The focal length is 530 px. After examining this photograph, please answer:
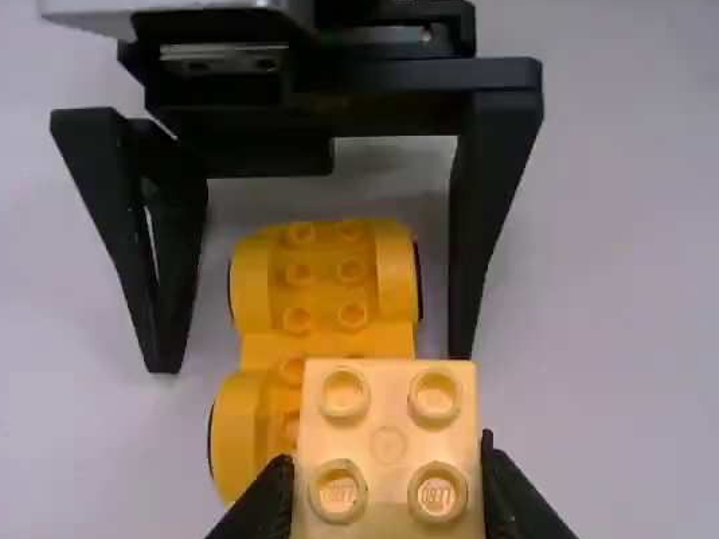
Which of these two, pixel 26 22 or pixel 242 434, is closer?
pixel 242 434

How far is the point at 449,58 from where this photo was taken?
139mm

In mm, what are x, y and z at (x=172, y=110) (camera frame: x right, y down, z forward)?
(-51, -43, 148)

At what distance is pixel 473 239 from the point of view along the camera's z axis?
143 mm

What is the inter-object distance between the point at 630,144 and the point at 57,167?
0.251 metres

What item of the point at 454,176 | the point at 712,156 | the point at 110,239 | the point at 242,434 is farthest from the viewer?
the point at 712,156

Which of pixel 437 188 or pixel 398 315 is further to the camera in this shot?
pixel 437 188

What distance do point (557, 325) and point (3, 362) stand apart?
191mm

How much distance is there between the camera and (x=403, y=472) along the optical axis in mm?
85

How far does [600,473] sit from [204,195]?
0.165 metres

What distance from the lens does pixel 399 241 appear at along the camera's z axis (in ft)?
0.521

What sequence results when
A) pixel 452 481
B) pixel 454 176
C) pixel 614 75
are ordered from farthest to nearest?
pixel 614 75 → pixel 454 176 → pixel 452 481

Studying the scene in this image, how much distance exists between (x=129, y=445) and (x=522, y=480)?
5.17 inches

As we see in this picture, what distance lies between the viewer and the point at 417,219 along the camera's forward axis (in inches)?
8.11

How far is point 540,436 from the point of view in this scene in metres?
0.154

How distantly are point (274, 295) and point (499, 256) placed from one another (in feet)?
0.280

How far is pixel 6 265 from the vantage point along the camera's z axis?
0.209 metres

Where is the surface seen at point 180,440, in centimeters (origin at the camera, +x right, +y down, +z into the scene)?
(-5.5, 5.3, 16.4)

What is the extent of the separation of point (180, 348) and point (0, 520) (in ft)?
0.226

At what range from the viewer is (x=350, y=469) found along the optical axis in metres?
0.084

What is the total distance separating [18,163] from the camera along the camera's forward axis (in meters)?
0.243

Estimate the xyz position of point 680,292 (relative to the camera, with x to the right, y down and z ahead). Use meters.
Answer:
(0.114, 0.008, 0.179)
